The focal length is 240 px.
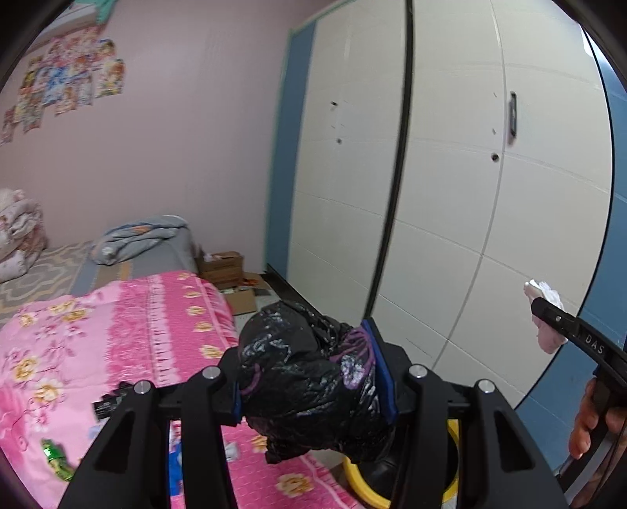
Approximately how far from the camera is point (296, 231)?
1488 millimetres

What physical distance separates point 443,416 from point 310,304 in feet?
4.677

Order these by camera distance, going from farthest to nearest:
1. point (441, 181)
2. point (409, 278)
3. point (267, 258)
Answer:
1. point (267, 258)
2. point (409, 278)
3. point (441, 181)

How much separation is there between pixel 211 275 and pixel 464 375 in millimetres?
1471

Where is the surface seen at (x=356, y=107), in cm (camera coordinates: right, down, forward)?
(19.4, -72.0, 90.5)

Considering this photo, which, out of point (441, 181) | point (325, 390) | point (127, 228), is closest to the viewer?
point (325, 390)

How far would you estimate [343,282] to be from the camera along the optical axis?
3.821ft

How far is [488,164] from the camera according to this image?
517mm

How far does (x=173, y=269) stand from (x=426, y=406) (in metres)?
1.054

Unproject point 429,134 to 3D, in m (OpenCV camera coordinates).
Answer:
(0.397, -0.450, 0.662)

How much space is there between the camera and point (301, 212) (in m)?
1.407

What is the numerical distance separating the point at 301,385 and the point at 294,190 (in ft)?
4.831

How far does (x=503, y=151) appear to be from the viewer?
0.466 m

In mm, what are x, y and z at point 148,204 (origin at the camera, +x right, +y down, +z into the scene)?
(-1114, -423, 1315)

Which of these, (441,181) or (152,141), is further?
(152,141)

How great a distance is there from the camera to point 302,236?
143.5cm

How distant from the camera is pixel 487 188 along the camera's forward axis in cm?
54.0

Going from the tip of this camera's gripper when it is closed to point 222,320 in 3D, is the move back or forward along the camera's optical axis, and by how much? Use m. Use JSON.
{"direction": "forward", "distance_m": 0.497}

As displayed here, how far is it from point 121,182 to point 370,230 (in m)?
1.569

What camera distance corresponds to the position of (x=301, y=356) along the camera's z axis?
8.3 centimetres

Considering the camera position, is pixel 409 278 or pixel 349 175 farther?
pixel 349 175

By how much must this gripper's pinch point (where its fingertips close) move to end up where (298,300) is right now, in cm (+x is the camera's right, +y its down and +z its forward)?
(-10.0, 18.7, 145.3)

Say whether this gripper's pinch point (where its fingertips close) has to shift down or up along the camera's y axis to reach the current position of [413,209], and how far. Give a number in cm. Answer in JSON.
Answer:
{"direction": "up", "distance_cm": 23.8}

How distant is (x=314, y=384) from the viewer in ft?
0.248

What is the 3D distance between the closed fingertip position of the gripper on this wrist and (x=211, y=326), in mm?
523

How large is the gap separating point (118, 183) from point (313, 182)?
1.301 m
